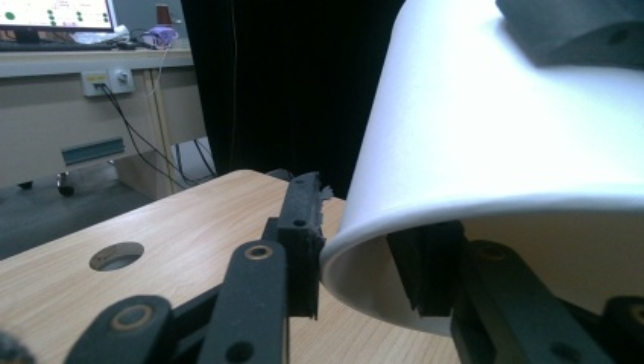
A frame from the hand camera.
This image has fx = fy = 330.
Which lies at the greater depth: the spot at pixel [5, 223] or the spot at pixel [132, 249]?
spot at pixel [5, 223]
Estimate, in the real 3D scene, the distance from the spot at pixel [201, 140] to the table at [116, 255]. [inches] Leave out the unit. Not visible? Then just say "missing".
56.5
